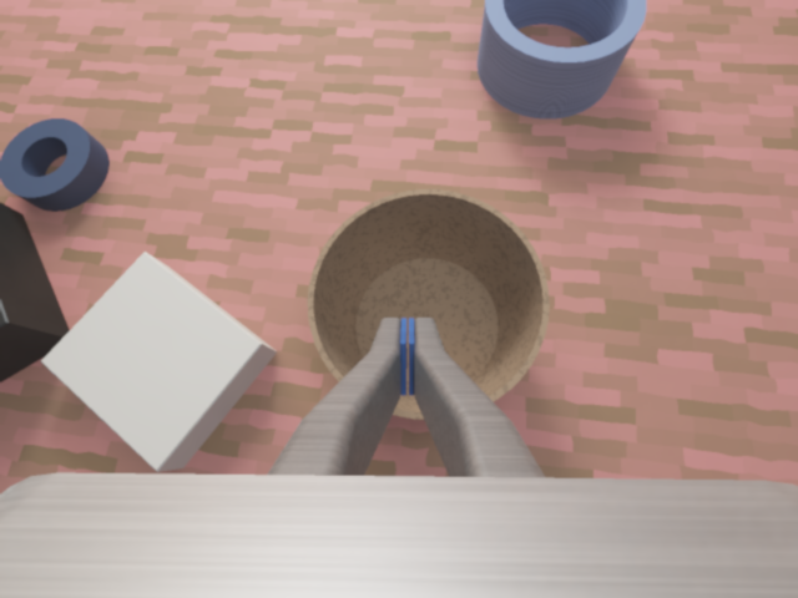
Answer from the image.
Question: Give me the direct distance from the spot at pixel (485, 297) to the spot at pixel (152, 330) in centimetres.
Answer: 19.4cm

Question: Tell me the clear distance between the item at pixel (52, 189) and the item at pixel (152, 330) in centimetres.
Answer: 8.6cm

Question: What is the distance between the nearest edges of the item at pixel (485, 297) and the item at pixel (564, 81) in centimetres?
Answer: 10.9cm

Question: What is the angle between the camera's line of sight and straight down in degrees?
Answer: 18°

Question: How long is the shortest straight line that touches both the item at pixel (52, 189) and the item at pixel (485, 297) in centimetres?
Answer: 19.7cm

